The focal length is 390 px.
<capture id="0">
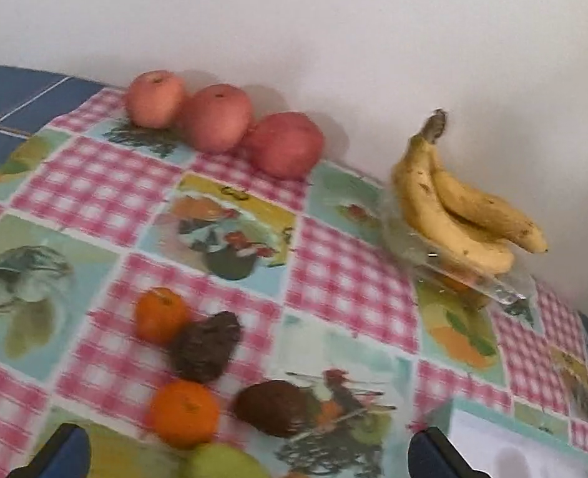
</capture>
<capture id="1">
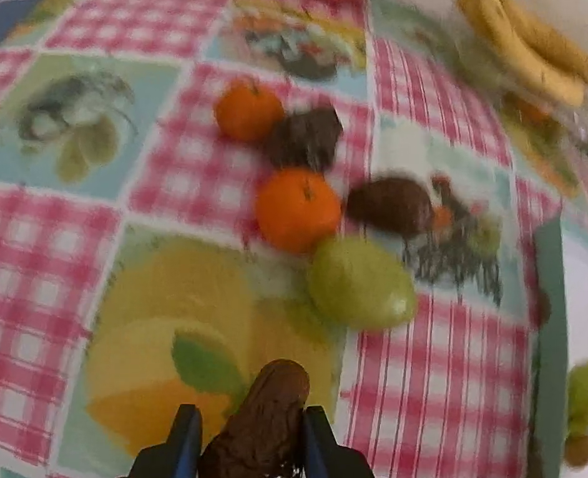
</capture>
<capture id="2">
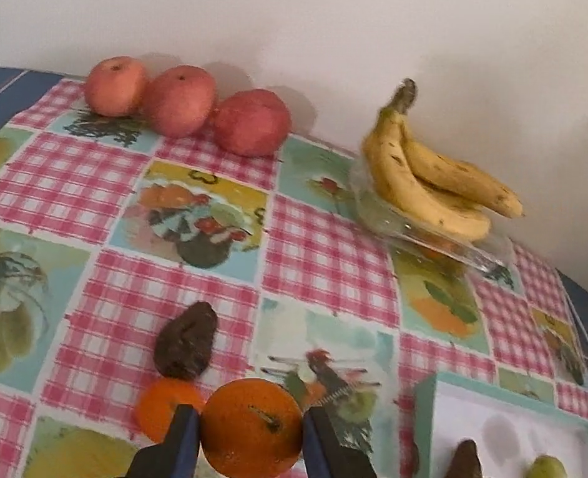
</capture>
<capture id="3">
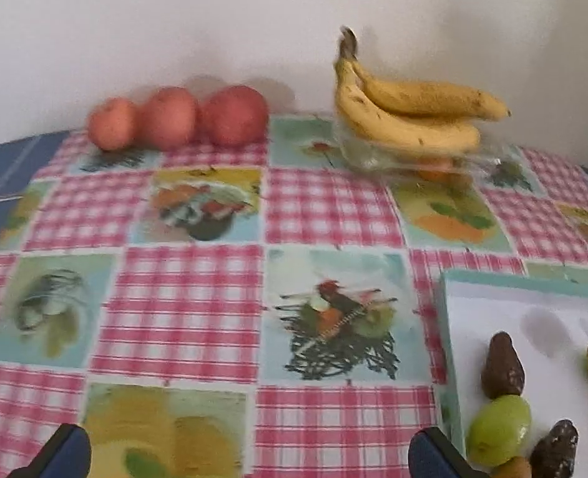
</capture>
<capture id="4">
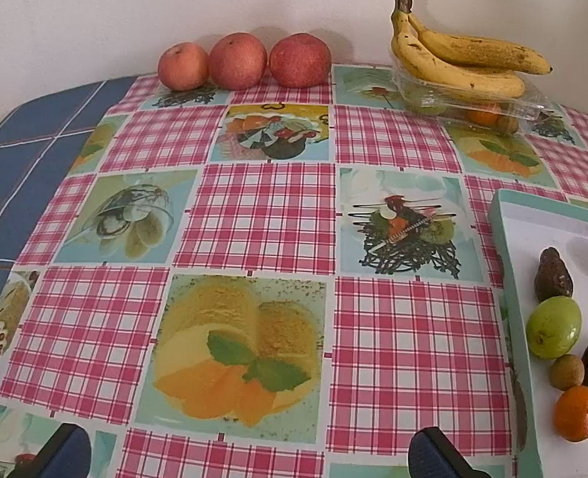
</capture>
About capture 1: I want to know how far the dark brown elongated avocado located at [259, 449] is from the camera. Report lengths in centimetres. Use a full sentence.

The depth of the dark brown elongated avocado located at [259, 449] is 9.0 centimeters.

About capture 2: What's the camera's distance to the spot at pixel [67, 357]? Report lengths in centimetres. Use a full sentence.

The spot at pixel [67, 357] has a depth from the camera of 19.9 centimeters.

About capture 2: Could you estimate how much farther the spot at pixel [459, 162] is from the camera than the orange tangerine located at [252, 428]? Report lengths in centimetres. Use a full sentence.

The depth gap between the orange tangerine located at [252, 428] and the farther spot at pixel [459, 162] is 27.3 centimeters.

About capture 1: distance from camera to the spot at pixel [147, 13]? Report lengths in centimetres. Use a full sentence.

From where the picture was taken, the spot at pixel [147, 13] is about 25.4 centimeters away.

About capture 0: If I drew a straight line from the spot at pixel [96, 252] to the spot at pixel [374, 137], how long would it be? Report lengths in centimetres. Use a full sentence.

As the crow flies, the spot at pixel [96, 252] to the spot at pixel [374, 137] is 35.1 centimeters.

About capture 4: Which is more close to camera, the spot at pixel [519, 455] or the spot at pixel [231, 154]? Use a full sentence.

Between the spot at pixel [231, 154] and the spot at pixel [519, 455], the nearer to the camera turns out to be the spot at pixel [519, 455].

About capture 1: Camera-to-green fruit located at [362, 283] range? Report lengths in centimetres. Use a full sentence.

The z-distance from the camera to the green fruit located at [362, 283] is 15.2 centimeters.

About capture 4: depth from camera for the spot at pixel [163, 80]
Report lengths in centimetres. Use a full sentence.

The photo places the spot at pixel [163, 80] at a depth of 46.9 centimeters.

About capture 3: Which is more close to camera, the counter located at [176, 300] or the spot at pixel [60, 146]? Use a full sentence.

For the counter located at [176, 300] versus the spot at pixel [60, 146], closer to the camera is the counter located at [176, 300].

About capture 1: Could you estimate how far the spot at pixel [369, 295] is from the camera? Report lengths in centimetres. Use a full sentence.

Seen from the camera, the spot at pixel [369, 295] lies at a depth of 15.2 centimeters.

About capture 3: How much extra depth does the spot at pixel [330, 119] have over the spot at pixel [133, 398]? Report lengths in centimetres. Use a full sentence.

The depth offset of the spot at pixel [330, 119] relative to the spot at pixel [133, 398] is 28.3 centimeters.

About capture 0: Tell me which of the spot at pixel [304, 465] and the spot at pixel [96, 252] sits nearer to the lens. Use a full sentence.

From the camera's viewpoint, the closer of the spot at pixel [304, 465] and the spot at pixel [96, 252] is the spot at pixel [304, 465].

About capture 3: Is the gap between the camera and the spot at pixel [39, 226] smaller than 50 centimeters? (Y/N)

Y

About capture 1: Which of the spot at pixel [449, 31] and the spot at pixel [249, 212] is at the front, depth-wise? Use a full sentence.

From the camera's viewpoint, the closer of the spot at pixel [449, 31] and the spot at pixel [249, 212] is the spot at pixel [249, 212].

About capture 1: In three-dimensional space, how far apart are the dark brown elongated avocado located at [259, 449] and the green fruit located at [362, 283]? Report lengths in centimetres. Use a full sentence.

A straight line from the dark brown elongated avocado located at [259, 449] to the green fruit located at [362, 283] would be 8.1 centimeters long.

